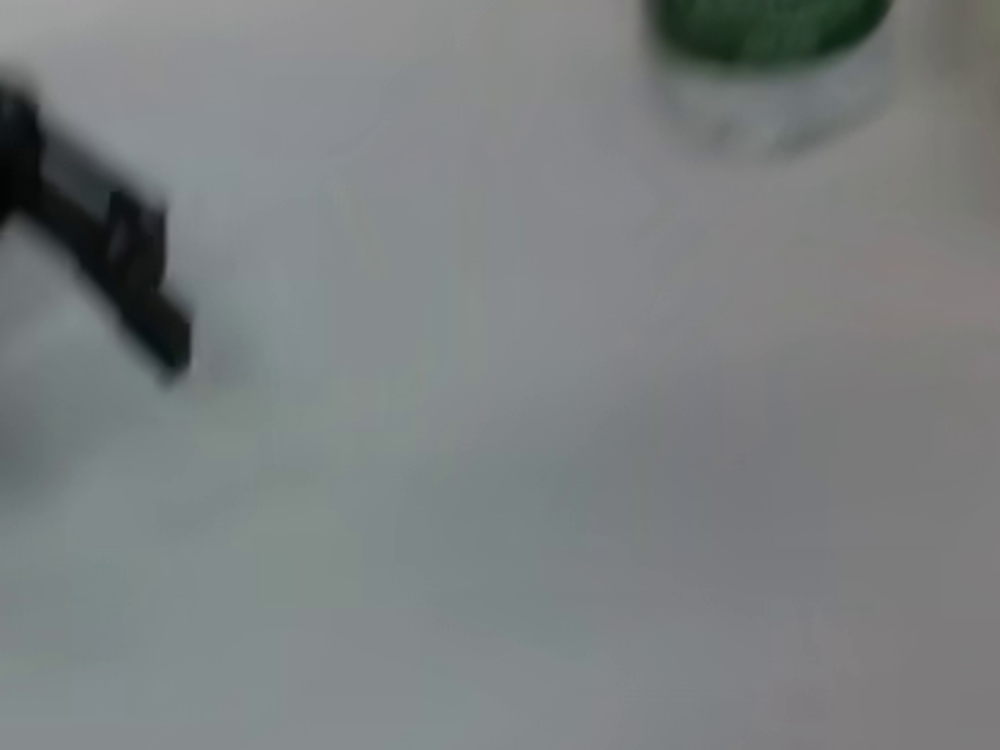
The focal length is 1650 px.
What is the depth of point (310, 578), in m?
0.385
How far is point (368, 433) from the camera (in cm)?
40.7
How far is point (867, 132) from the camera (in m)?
0.429
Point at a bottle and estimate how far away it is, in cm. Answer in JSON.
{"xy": [768, 17], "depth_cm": 38.0}
